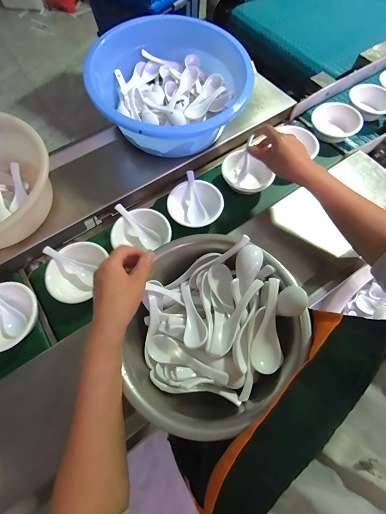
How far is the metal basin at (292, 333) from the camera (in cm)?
33.2
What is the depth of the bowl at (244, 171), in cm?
55.1
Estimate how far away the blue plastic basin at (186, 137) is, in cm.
54.3
